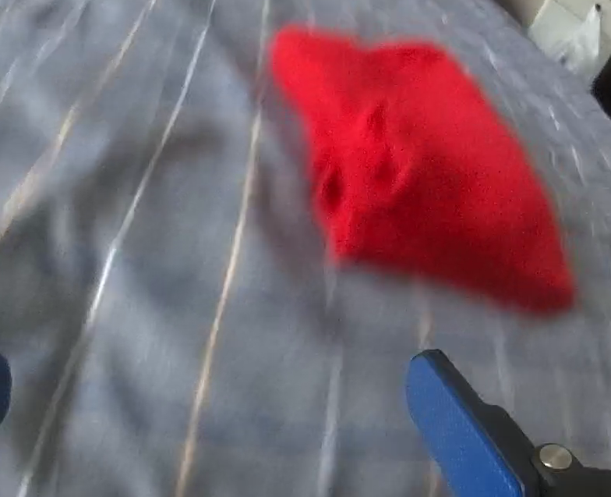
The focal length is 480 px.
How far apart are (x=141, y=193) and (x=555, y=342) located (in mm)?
247

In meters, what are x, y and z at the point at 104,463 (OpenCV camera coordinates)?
(-0.060, 0.070, 0.133)

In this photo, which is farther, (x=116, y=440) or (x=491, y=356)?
(x=491, y=356)

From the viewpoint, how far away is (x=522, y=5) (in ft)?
5.017

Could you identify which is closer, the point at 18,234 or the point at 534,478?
the point at 534,478

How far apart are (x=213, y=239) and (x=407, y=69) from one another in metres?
0.237

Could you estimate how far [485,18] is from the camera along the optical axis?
83.0 cm

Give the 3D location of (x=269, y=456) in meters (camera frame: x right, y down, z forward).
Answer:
(-0.010, 0.072, 0.157)

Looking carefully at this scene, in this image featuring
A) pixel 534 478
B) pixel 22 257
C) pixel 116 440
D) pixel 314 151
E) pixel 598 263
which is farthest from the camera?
pixel 598 263

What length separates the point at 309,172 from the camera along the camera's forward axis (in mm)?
267

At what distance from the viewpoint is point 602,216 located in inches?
16.76

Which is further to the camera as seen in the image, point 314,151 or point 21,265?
point 314,151

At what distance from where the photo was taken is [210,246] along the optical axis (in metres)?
0.203

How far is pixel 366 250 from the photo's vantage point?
23.7cm

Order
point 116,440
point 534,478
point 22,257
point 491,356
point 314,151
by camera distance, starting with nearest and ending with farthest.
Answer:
point 534,478
point 116,440
point 22,257
point 491,356
point 314,151

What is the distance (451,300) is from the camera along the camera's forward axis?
0.801 ft

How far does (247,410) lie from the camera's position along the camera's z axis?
16.3 cm

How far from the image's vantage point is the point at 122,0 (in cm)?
32.0

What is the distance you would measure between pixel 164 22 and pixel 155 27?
0.013m

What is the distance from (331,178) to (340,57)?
0.118 metres

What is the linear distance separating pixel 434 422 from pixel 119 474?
0.327 ft

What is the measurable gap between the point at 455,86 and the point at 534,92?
0.313m

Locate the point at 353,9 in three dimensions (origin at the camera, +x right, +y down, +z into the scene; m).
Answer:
(0.067, -0.275, 0.515)
